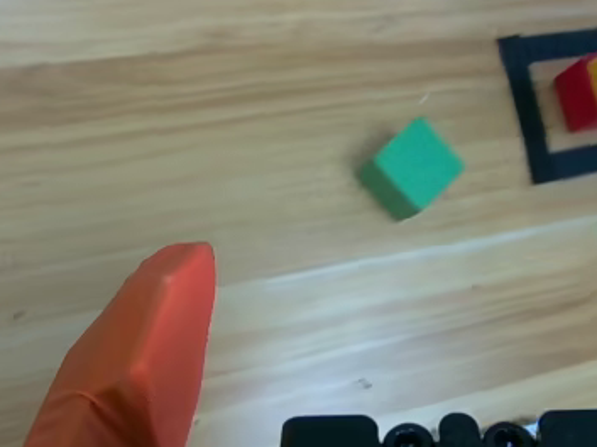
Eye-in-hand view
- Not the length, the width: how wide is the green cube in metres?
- Around 0.052 m
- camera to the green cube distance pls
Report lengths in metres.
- Around 0.373 m
